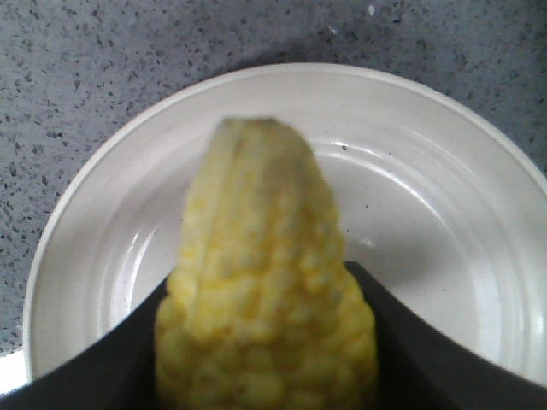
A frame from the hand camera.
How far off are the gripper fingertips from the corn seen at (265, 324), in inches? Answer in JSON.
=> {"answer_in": 1.8}
